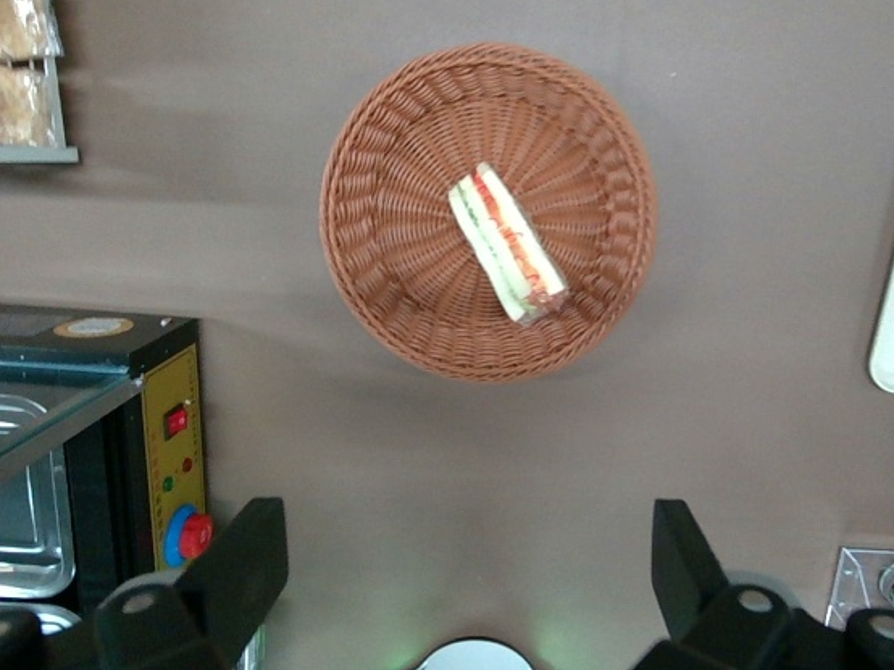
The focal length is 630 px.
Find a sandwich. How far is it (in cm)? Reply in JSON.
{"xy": [504, 244], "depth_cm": 51.6}
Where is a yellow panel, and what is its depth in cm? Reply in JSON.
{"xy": [173, 457], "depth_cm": 57.7}
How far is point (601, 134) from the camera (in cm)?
54.7
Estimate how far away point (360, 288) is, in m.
0.57
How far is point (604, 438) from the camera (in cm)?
65.3
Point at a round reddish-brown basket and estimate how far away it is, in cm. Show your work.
Pixel: (373, 236)
Edge pixels: (394, 72), (580, 352)
Size in the image = √((580 - 394)² + (352 - 72)²) = 336 px
Physical size ≈ 29.0 cm
Depth = focal length × physical size / size in the image = 630 × 29.0 / 336 = 54.4 cm
